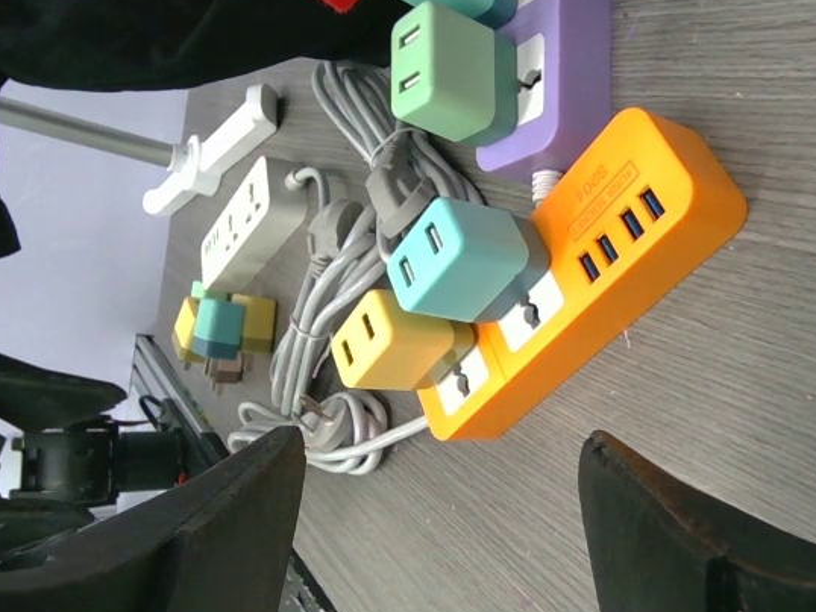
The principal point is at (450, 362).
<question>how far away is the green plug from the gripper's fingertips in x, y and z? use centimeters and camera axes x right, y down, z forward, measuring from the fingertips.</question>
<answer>0.4, -12.9, 9.1</answer>
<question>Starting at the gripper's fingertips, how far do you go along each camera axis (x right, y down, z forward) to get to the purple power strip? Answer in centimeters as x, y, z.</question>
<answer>4.9, -13.4, 10.1</answer>
